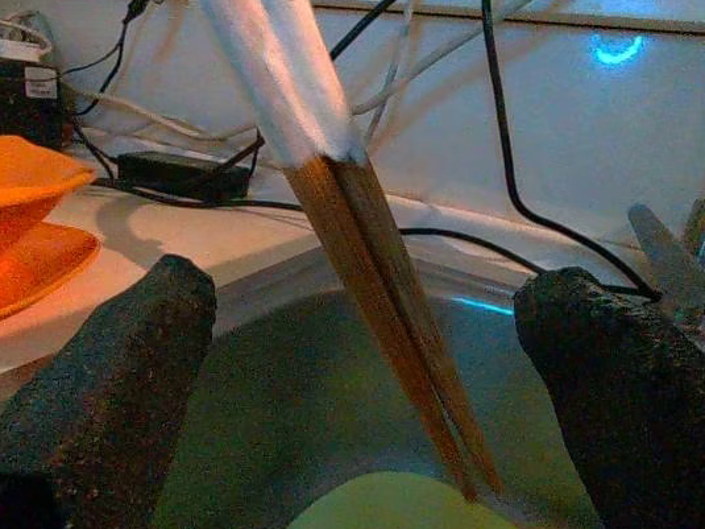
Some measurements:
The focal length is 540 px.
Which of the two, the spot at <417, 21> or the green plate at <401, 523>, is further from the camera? the spot at <417, 21>
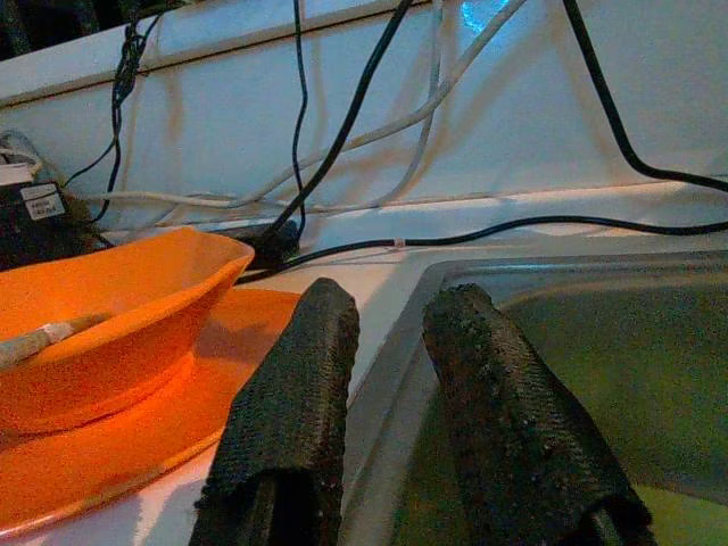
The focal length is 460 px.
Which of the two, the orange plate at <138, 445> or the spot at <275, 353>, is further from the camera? the orange plate at <138, 445>
